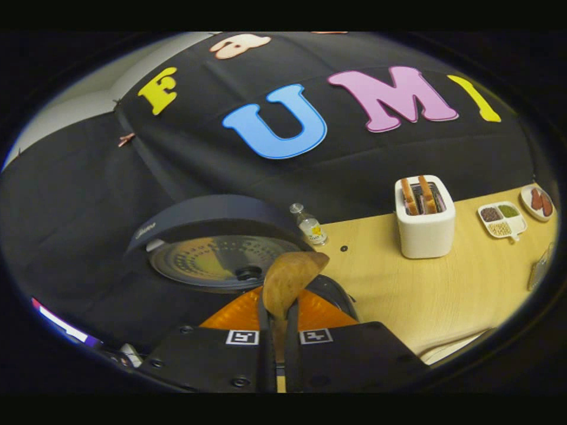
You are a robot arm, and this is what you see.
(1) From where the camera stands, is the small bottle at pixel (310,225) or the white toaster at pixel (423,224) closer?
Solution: The white toaster.
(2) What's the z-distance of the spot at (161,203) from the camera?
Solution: Its depth is about 72.4 centimeters.
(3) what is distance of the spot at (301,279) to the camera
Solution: 11.1 centimeters.
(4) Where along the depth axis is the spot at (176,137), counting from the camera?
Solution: 60.2 centimeters, roughly.
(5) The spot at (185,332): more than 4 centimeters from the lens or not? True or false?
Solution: true
